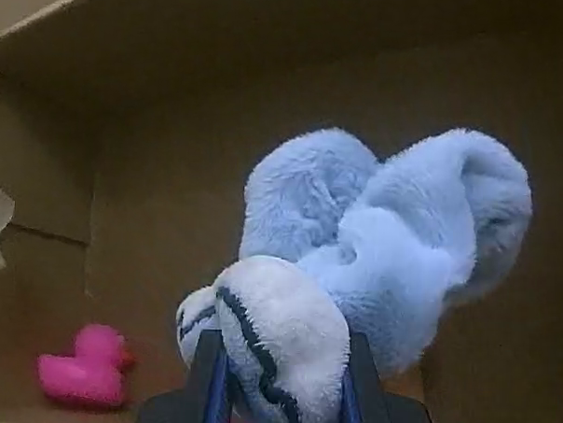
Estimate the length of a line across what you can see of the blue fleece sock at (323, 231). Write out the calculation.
Real span ≈ 6.8 cm
Endpoints: (257, 163), (431, 342)
Span in the image = √((431 − 257)² + (342 − 163)²) = 250 px
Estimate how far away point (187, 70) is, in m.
0.290
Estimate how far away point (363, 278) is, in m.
0.130
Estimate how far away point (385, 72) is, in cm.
26.6
